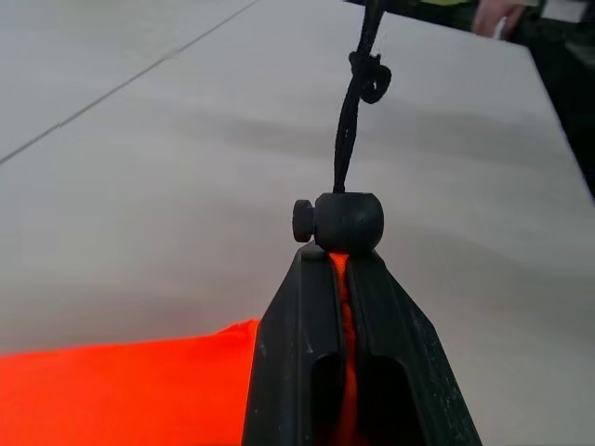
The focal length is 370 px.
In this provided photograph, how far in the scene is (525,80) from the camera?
1.608ft

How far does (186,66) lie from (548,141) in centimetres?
35.2

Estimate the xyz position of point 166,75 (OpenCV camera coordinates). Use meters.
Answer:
(-0.119, -0.135, 0.334)

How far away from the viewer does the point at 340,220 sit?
0.272 feet

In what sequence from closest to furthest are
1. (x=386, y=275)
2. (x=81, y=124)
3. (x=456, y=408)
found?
1. (x=456, y=408)
2. (x=386, y=275)
3. (x=81, y=124)

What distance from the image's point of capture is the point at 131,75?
0.326m

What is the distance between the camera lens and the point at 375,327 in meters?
0.063

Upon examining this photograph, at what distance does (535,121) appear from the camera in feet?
1.233

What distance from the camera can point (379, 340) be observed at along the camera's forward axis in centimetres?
6.1

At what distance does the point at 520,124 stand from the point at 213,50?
1.061 feet

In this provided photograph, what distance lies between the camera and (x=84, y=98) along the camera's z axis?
0.948 ft

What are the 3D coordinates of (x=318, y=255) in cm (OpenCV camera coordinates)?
(0.5, 0.7, 8.5)

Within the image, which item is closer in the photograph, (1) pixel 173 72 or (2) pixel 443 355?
(2) pixel 443 355

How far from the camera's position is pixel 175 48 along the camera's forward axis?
0.380 meters

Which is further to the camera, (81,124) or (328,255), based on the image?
(81,124)

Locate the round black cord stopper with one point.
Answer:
(347, 223)
